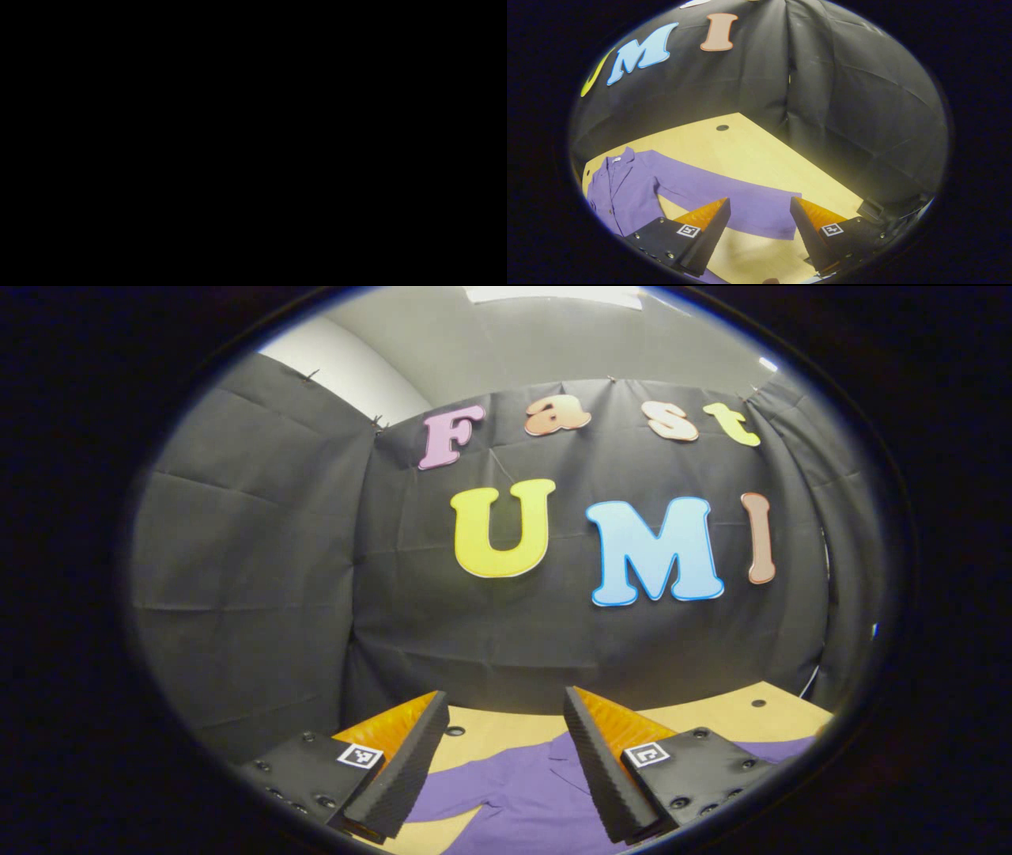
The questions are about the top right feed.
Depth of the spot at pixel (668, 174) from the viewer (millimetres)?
264
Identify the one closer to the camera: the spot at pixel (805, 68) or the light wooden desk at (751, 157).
light wooden desk at (751, 157)
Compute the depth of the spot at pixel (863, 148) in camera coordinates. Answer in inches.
17.1
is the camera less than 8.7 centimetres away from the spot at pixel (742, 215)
No
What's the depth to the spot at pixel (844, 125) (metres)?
0.479
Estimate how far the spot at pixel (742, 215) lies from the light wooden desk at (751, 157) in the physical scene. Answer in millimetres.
182
